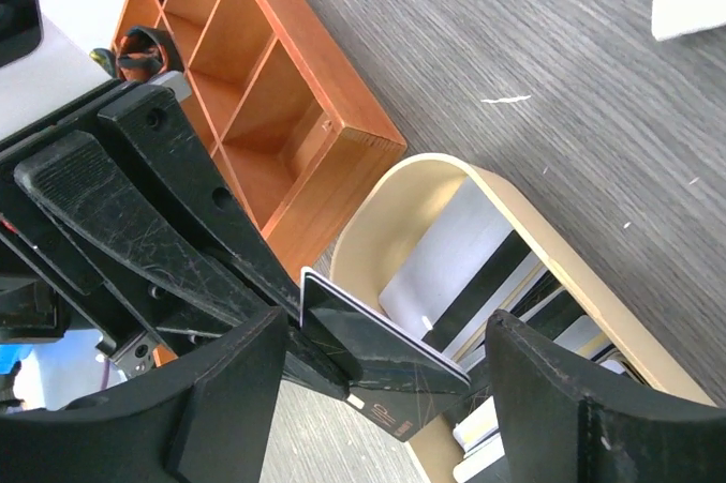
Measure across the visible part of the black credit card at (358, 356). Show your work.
Actual size: about 5.3 cm
Edges: (301, 319), (442, 411)
Apparent size = sqrt((442 - 301)^2 + (411 - 319)^2) = 168 px
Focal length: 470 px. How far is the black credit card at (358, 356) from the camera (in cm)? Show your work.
Distance from the camera = focal length * actual size / apparent size = 470 * 5.3 / 168 = 14.8 cm
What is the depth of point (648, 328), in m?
0.177
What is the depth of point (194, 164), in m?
0.158
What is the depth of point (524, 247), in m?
0.197
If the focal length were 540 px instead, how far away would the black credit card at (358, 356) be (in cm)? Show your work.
Distance from the camera = focal length * actual size / apparent size = 540 * 5.3 / 168 = 17.0 cm
